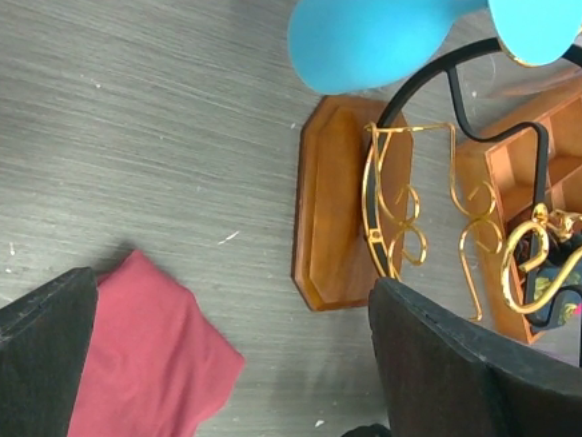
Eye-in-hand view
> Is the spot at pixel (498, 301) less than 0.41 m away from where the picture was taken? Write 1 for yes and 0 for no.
0
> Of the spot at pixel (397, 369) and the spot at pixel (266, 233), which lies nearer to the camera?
The spot at pixel (397, 369)
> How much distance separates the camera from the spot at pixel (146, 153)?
0.432 m
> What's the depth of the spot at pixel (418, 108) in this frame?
0.586 m
